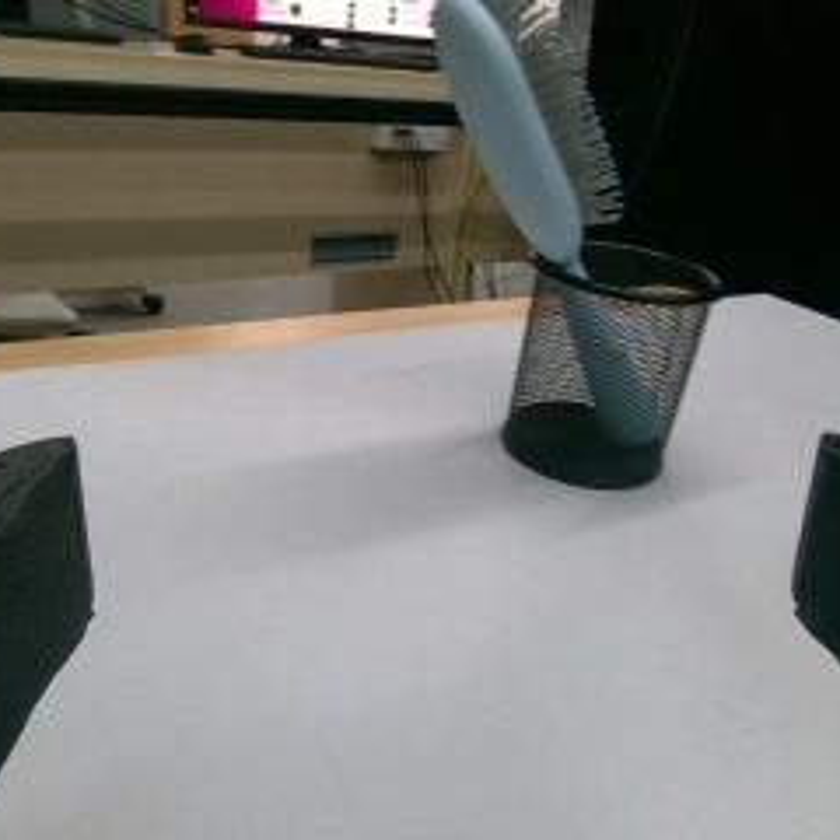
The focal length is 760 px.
1. Is the cup at 617,323's width under 9.4 centimeters?
Yes
